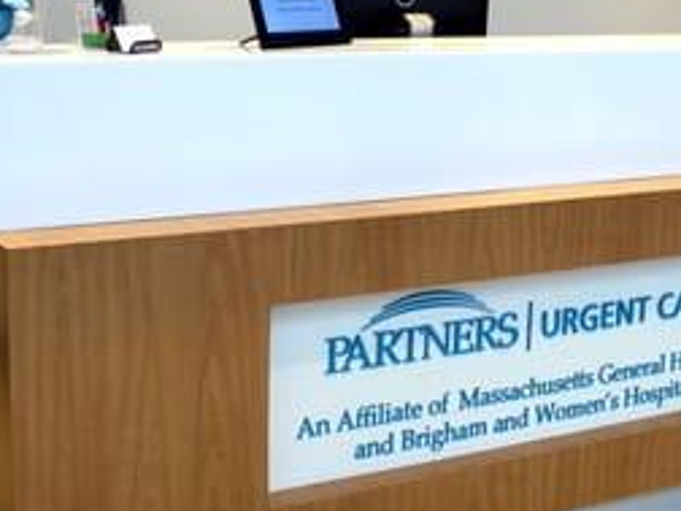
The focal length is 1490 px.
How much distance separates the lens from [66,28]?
4592 millimetres

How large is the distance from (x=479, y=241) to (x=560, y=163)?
12.2 inches

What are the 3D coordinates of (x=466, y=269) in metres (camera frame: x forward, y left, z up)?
(2.88, -0.24, -0.03)

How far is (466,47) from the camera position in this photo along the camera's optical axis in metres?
3.06

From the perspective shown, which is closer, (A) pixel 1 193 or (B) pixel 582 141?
(A) pixel 1 193

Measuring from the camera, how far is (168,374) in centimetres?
262

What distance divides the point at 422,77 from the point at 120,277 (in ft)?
2.33

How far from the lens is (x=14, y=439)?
252 centimetres

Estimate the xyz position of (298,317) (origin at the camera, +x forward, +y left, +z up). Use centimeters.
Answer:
(278, 8, -11)

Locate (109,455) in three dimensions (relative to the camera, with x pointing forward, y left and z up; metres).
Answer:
(2.60, 0.39, -0.34)

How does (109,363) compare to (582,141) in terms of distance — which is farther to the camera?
(582,141)

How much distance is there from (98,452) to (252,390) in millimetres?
295

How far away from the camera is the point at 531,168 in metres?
3.02

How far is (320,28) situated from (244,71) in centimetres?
30

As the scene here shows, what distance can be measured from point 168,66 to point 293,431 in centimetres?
73

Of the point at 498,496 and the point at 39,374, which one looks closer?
the point at 39,374

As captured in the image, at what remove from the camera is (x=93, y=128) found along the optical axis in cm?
256

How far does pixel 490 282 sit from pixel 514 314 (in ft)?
0.35

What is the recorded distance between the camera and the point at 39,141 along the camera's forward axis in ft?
8.29

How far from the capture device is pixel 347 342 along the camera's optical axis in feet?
9.34

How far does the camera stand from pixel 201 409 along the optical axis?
2.66 m
